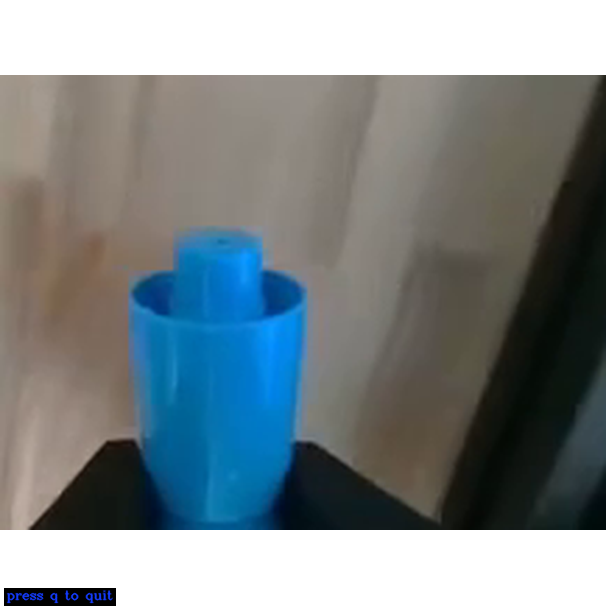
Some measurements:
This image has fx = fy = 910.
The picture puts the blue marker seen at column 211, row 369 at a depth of 8.9 centimetres.
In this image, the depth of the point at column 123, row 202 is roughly 10.7 centimetres.
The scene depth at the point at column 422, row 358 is 12.4 centimetres.
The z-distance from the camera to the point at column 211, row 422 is 9.0 centimetres.
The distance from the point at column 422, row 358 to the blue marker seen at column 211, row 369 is 4.3 centimetres.
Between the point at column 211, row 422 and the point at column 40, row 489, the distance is 4.3 centimetres.
